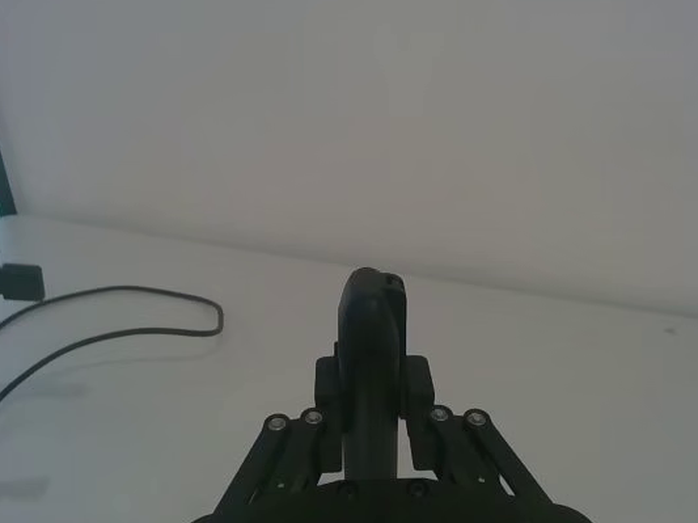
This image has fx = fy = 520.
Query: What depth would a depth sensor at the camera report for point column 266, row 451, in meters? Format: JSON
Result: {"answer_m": 0.135}
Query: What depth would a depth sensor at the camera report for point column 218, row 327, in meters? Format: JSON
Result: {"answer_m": 0.471}
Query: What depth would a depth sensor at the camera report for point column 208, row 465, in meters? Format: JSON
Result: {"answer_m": 0.333}
